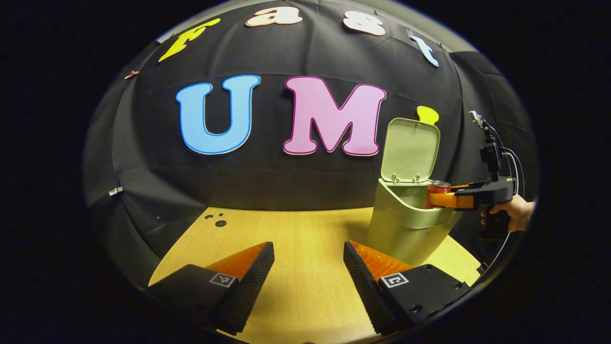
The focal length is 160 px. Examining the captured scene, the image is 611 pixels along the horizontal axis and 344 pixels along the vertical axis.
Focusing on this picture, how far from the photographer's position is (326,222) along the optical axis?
23.78 inches

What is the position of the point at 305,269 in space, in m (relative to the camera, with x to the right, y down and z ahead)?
(0.000, 0.303, 0.374)

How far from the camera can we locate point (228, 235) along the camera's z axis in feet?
1.65

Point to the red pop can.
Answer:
(435, 188)

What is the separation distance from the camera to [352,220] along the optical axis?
0.62 meters

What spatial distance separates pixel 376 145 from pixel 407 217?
1.149ft

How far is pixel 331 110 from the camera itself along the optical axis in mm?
432

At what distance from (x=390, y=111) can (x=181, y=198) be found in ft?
3.27

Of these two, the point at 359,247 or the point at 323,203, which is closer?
the point at 359,247

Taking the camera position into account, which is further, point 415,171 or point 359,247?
point 415,171

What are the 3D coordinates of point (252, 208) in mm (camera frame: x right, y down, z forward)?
(-242, 157, 648)

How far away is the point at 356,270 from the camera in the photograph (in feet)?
0.32

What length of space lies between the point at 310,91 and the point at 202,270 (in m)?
0.50

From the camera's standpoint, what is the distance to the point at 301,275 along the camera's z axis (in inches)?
13.78

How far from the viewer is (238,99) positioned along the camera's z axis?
1.249 ft

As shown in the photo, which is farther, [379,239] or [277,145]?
[277,145]

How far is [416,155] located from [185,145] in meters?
0.77

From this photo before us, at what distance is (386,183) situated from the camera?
1.241 feet
